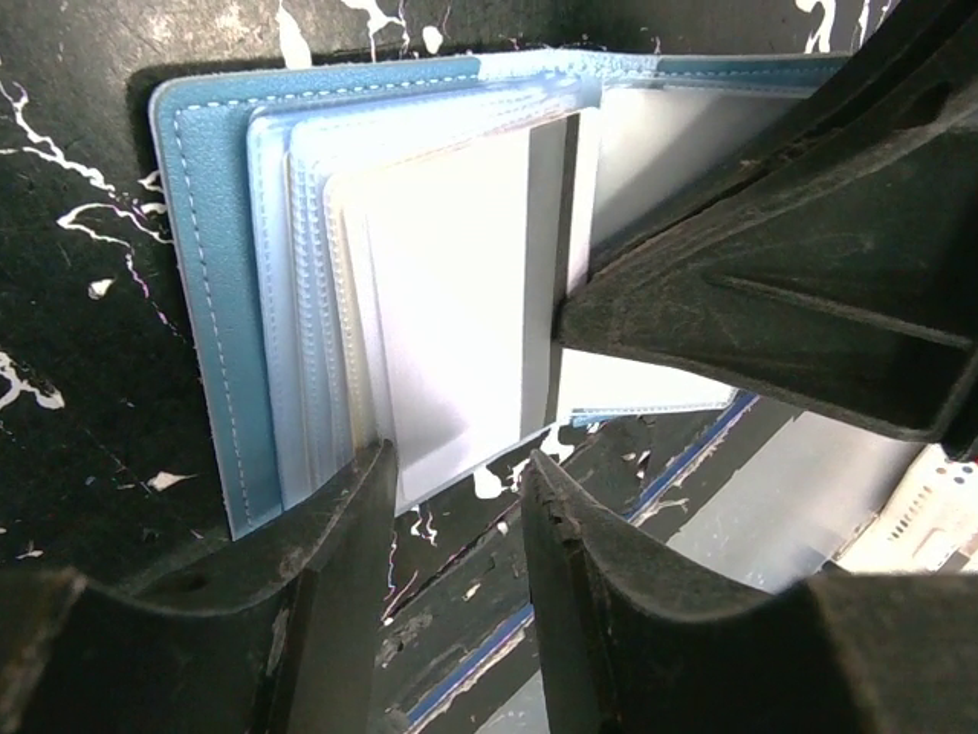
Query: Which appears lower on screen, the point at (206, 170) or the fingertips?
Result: the fingertips
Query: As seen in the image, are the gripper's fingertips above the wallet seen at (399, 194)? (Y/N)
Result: N
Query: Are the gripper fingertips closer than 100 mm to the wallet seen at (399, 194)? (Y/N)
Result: Y
